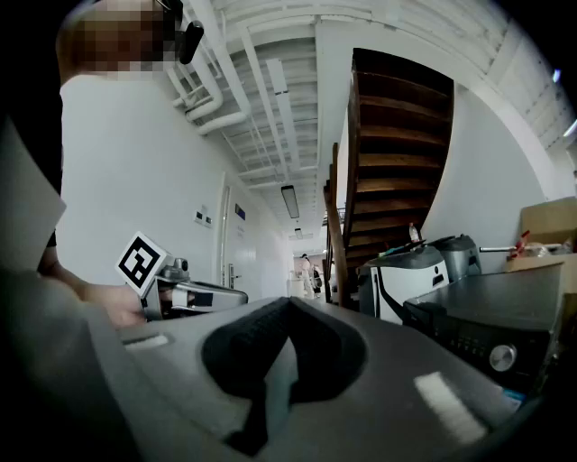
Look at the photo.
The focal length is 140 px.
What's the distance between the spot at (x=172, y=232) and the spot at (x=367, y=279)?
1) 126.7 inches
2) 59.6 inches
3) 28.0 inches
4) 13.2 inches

2

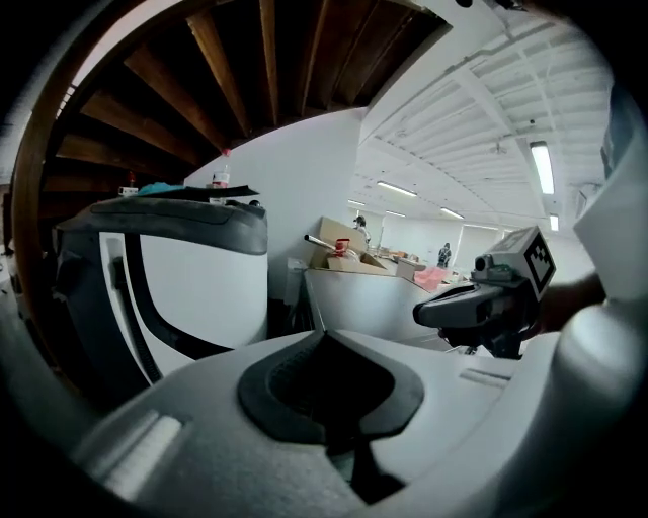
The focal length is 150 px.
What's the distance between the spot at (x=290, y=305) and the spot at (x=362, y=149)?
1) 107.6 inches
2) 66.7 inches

1

